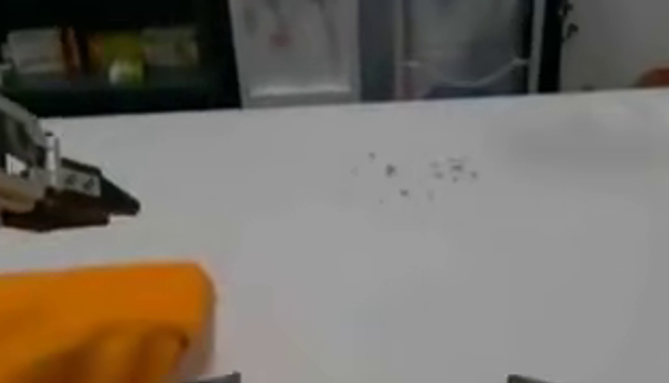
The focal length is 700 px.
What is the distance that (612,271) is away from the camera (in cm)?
45.1

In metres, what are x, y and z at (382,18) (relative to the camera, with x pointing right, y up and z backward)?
(0.137, 0.492, -2.009)

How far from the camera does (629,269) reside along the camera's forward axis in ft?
1.48

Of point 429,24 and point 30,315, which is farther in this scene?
point 429,24

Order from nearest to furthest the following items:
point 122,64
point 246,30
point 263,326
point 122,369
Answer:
point 122,369 < point 263,326 < point 246,30 < point 122,64

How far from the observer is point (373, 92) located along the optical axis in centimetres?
210.4

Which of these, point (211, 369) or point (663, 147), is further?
point (663, 147)

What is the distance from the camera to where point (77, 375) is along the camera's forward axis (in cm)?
38.2

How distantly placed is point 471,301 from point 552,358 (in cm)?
6.6

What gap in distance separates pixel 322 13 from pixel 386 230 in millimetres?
1238

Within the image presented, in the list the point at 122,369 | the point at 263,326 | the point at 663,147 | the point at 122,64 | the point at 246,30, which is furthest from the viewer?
the point at 122,64

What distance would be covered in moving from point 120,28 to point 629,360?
1.93 metres

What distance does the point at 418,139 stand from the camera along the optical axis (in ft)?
2.13

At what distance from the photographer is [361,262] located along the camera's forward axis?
47.8cm

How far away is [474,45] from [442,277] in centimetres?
169.5

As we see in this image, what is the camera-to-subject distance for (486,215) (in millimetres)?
523

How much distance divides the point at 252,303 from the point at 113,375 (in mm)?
100

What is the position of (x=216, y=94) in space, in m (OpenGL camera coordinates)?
(-0.307, 0.250, -1.831)

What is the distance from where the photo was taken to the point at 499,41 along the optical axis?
6.697ft

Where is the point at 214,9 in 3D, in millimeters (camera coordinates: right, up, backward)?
(-327, 493, -1923)

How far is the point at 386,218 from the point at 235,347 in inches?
6.72

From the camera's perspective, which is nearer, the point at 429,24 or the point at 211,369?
the point at 211,369

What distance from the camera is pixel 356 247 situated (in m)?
0.49
